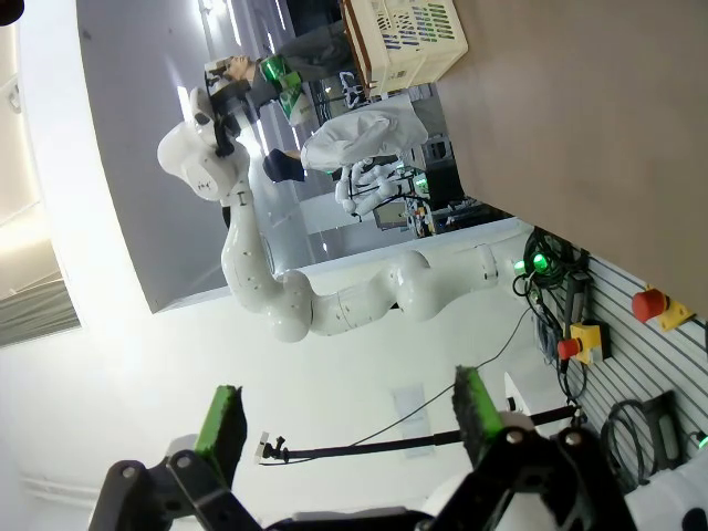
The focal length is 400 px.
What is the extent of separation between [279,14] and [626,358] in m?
6.32

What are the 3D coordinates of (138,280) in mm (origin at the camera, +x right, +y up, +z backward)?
(-1187, -42, -1970)

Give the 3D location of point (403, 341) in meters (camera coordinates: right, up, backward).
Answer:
(0.249, -0.350, -2.007)

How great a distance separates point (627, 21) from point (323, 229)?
15.184 ft

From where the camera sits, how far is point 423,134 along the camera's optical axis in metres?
1.89

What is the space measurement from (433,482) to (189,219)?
7.789 feet

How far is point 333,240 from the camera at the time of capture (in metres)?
4.85

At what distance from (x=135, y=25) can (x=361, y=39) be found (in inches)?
98.05

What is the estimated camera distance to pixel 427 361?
2.04 metres

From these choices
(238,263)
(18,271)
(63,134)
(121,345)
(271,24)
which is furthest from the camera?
(271,24)

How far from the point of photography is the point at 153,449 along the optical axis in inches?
91.38

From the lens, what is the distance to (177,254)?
2387 millimetres

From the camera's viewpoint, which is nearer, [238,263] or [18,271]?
[238,263]

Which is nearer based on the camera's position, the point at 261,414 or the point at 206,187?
the point at 206,187

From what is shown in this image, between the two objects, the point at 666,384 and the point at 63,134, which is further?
the point at 63,134

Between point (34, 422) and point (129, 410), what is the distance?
1246 mm

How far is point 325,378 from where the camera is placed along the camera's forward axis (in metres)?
2.08

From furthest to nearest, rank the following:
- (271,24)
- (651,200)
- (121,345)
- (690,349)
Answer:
(271,24) → (121,345) → (690,349) → (651,200)

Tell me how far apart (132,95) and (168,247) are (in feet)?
3.38

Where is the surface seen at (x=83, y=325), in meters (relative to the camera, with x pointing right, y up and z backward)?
(-1.691, -0.330, -2.067)

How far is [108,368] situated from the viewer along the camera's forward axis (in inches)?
84.41

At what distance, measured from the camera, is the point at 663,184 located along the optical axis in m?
0.27

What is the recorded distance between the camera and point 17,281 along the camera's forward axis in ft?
8.92
